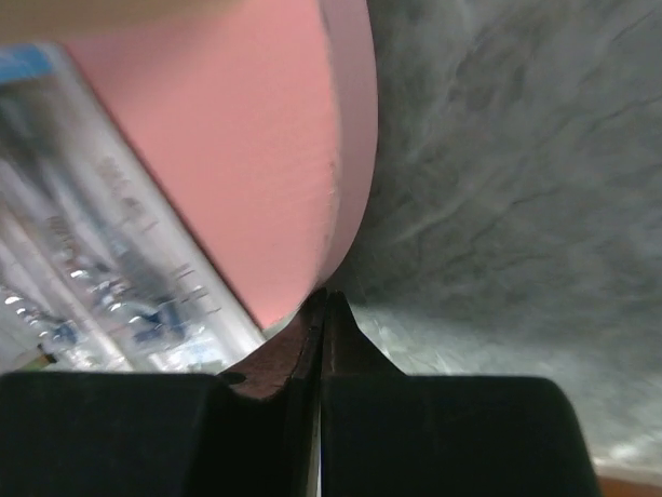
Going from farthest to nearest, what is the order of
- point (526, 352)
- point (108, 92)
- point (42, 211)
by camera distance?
1. point (42, 211)
2. point (108, 92)
3. point (526, 352)

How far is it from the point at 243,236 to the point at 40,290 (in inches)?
6.46

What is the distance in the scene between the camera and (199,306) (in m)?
0.189

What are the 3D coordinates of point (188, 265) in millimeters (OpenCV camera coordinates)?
(-60, 7, 179)

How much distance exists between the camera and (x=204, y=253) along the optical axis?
17.5cm

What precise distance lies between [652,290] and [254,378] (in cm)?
8.6

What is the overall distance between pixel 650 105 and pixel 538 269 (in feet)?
0.141

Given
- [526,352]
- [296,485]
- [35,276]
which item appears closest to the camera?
[296,485]

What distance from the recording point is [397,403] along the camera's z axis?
0.106ft

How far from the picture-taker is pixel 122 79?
139 millimetres

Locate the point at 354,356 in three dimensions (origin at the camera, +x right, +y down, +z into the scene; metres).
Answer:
(0.005, 0.022, 0.088)

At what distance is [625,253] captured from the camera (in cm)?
9.0

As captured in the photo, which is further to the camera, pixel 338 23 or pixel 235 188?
pixel 235 188

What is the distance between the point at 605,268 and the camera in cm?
9.4

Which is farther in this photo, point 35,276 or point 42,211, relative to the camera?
point 35,276

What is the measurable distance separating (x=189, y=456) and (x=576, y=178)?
9.0 cm

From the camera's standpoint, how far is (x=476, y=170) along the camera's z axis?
10.0 cm

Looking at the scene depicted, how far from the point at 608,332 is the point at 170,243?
6.15 inches

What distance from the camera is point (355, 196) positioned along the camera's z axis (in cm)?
12.2

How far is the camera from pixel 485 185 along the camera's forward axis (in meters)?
0.100

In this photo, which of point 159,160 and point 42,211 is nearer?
point 159,160

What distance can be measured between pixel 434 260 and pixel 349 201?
30 millimetres

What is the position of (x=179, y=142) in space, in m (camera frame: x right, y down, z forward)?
(-0.052, -0.036, 0.146)
